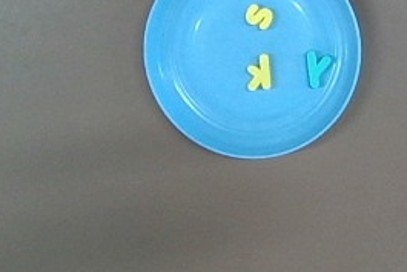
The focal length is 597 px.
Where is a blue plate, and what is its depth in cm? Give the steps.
Location: (182, 111)
Endpoints: (143, 50), (361, 50)
Size in the image = 361 - 143 = 218 px
Actual size: about 19.9 cm
Depth = focal length * actual size / size in the image = 597 * 19.9 / 218 = 54.5 cm
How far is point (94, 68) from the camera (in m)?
0.572
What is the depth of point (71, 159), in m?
0.582
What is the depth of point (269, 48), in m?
0.559
